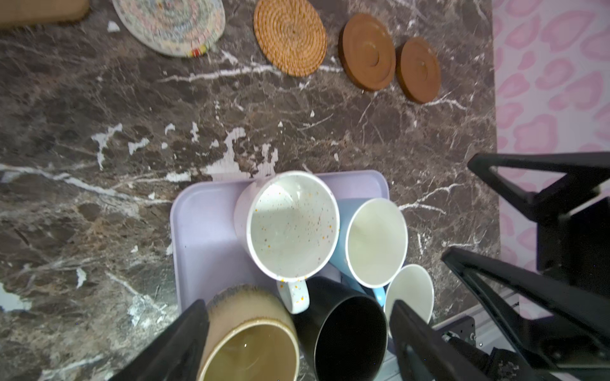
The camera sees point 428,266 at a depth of 41 centimetres.
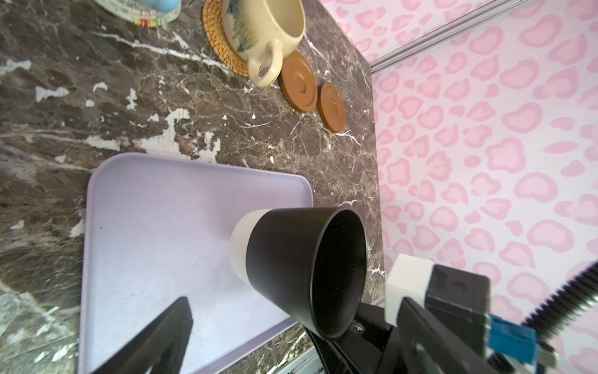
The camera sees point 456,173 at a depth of 66 centimetres.
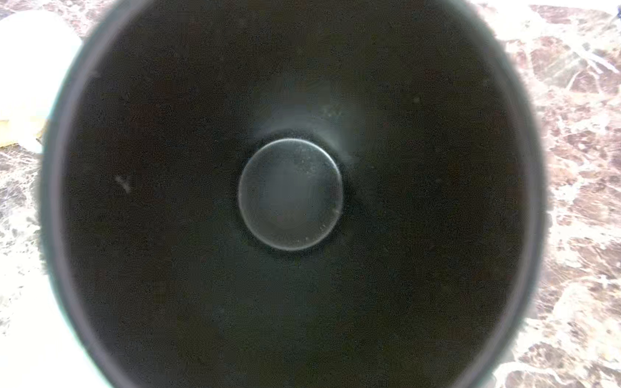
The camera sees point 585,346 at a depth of 28 centimetres.
